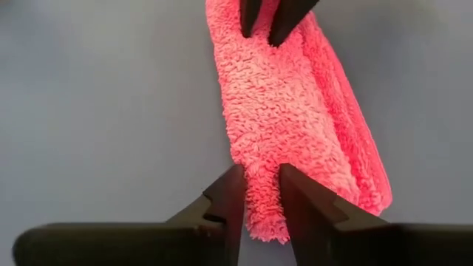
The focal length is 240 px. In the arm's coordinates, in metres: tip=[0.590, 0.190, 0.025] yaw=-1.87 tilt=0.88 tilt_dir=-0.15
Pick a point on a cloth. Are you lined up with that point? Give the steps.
Cloth: at (258, 198)
Where the gripper would land if lowered vertically: (261, 174)
Error right in the image ≈ -0.002 m
Error up in the image ≈ -0.010 m
Image right, in the arm's axes = (cos(yaw), sin(yaw)) = (cos(-1.87), sin(-1.87)) = (-0.295, -0.956)
Image up, in the arm's axes = (-sin(yaw), cos(yaw)) = (0.956, -0.295)
Move = error right × image right + error up × image up = -0.002 × (-0.295, -0.956) + (-0.010) × (0.956, -0.295) = (-0.009, 0.005) m
Goal = tip + move = (0.590, 0.190) + (-0.009, 0.005) = (0.581, 0.195) m
Distance to move = √((-0.009)² + 0.005²) = 0.010 m
Lined up (within 0.02 m)? 0.010 < 0.02, so yes
